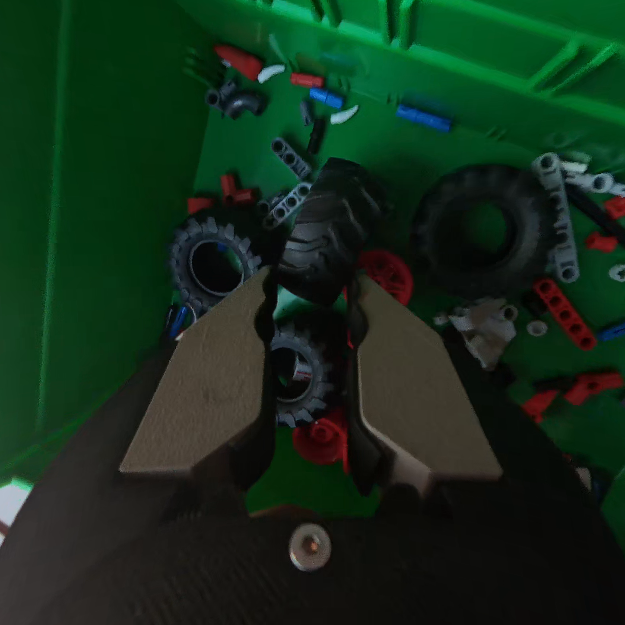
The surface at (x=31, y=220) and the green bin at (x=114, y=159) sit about 3.7 cm from each other.
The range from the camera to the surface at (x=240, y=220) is 16.4 cm.
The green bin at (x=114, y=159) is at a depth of 13.3 cm.
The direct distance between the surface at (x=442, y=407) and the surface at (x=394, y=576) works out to 3.6 cm.
